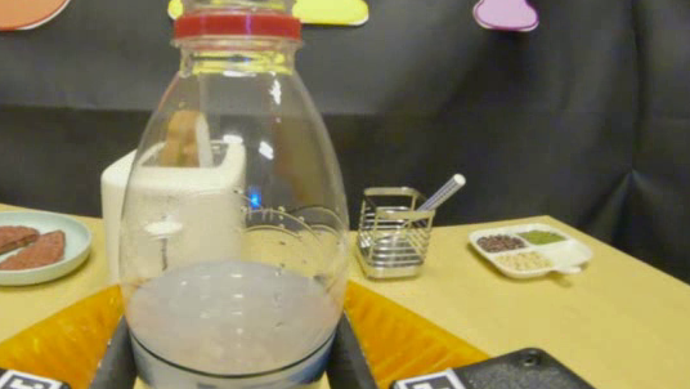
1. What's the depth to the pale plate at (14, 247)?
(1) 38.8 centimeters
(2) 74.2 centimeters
(1)
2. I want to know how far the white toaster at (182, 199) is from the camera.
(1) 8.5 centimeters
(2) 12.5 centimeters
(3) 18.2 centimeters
(1)
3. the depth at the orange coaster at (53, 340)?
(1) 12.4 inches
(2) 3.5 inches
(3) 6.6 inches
(2)
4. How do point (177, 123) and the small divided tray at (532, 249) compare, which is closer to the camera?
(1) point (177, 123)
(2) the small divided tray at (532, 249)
(1)
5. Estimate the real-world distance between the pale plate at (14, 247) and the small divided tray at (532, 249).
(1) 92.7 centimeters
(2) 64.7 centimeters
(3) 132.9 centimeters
(2)
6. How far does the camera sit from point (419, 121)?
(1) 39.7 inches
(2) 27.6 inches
(2)
